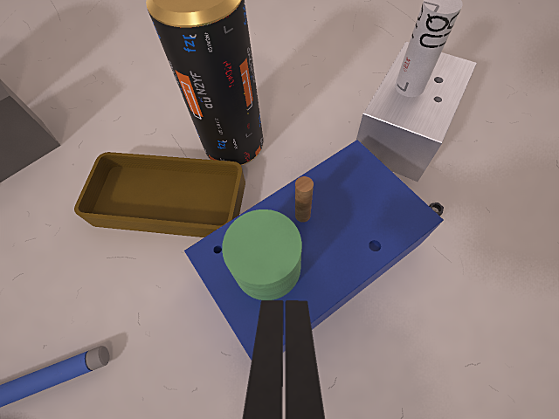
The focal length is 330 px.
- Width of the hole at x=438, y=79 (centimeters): 0.7
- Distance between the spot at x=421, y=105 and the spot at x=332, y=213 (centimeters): 10.9
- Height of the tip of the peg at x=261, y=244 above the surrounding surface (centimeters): 3.7
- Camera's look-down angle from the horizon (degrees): 63
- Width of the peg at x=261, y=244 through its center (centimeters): 4.0
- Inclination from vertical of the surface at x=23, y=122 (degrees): 0
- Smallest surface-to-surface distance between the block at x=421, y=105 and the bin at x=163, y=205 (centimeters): 9.5
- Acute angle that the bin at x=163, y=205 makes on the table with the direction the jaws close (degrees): 6
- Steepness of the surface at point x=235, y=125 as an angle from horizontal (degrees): 90
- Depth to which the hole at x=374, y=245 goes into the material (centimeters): 0.4
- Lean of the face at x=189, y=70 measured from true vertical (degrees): 0
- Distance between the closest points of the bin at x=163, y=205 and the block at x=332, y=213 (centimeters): 0.9
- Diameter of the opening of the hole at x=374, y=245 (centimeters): 0.7
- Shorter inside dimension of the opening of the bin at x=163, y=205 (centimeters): 5.4
